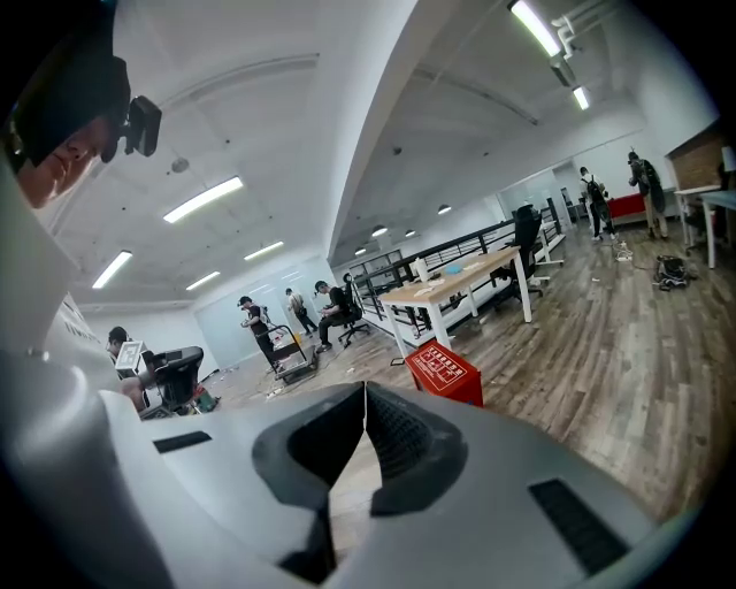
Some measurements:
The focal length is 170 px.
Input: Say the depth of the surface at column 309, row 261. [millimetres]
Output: about 5630 mm
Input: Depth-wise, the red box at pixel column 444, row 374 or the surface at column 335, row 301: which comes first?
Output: the red box at pixel column 444, row 374
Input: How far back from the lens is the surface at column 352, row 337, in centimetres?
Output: about 330.1 cm
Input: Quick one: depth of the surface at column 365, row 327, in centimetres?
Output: about 350.2 cm
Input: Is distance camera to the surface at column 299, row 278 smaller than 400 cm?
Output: no
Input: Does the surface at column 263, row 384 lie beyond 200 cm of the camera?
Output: yes
